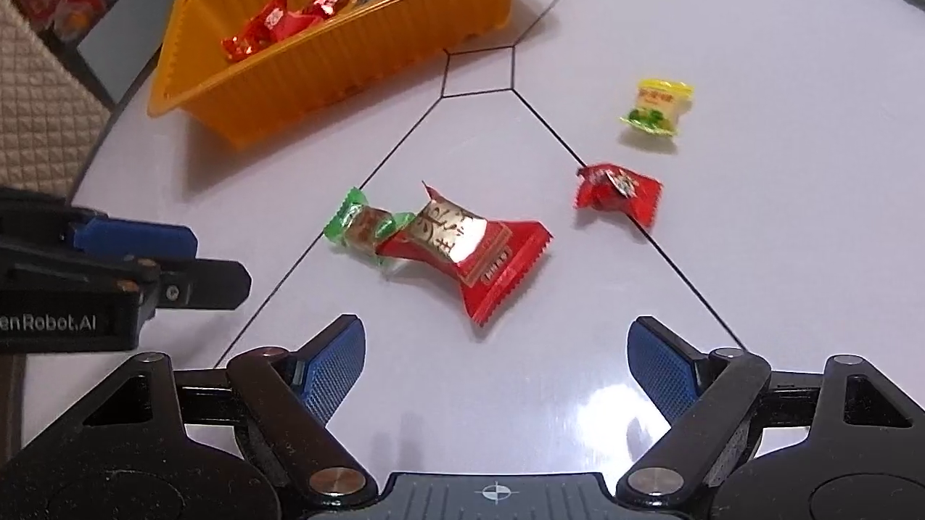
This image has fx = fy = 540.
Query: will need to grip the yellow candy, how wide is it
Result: 2.5 cm
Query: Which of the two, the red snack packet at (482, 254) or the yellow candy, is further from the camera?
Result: The yellow candy
